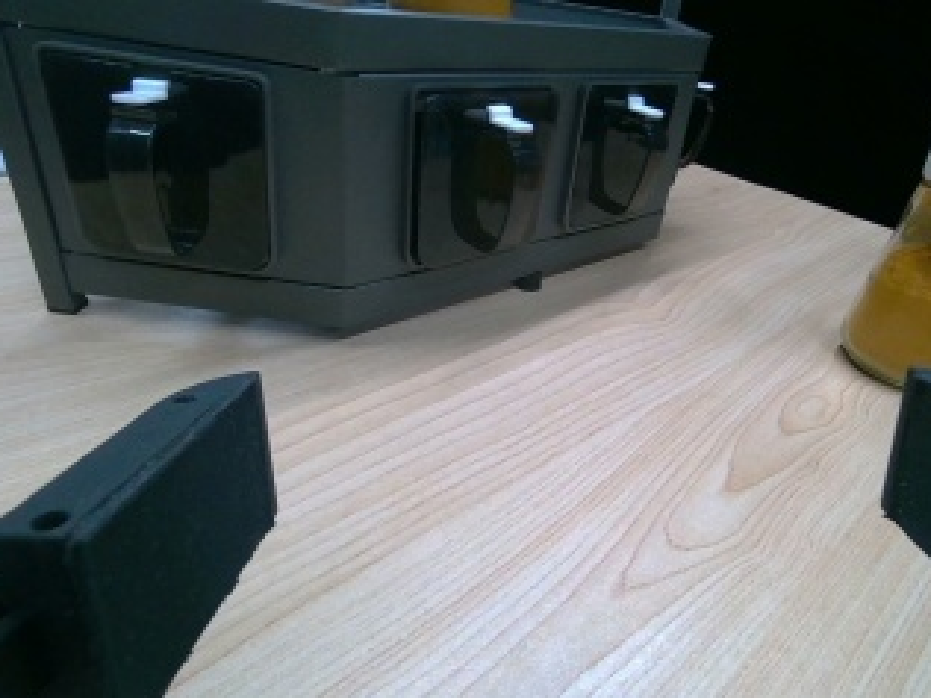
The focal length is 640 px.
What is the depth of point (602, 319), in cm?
35.8
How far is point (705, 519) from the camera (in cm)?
23.2
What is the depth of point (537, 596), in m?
0.194
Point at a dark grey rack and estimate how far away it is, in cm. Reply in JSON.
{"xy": [328, 145], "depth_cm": 25.2}
